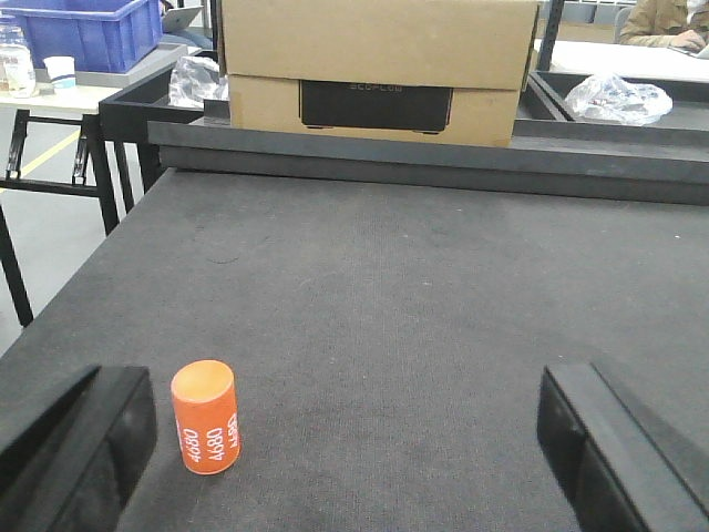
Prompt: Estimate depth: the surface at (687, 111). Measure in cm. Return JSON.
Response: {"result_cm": 157.2}

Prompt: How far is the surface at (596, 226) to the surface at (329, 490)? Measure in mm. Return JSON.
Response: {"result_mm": 581}

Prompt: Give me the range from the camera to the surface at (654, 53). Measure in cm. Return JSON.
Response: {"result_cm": 208.5}

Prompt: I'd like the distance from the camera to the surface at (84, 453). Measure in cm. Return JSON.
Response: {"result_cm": 8.5}

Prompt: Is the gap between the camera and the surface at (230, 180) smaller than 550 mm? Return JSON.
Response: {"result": false}

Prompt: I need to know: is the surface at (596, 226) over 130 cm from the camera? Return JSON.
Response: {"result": false}

